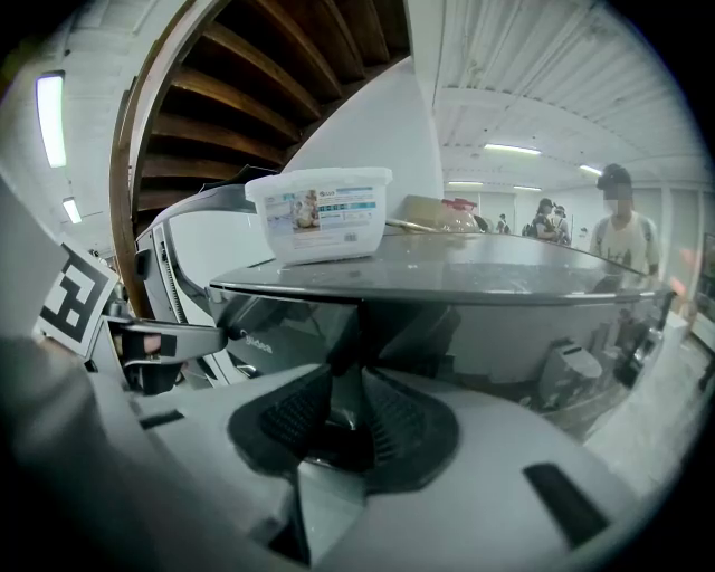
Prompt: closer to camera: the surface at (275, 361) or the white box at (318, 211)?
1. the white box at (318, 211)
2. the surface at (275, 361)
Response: 2

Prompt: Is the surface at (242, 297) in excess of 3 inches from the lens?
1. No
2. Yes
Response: 2

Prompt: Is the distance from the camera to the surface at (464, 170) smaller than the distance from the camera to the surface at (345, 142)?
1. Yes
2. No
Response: 2

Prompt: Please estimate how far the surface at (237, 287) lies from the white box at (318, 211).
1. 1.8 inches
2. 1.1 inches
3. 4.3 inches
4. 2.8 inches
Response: 3

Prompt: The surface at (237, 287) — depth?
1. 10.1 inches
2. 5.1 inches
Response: 2

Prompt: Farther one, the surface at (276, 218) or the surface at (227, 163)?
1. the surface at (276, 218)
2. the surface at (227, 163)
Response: 2

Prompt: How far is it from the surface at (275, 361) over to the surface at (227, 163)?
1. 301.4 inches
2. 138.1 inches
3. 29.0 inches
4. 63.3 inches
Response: 4

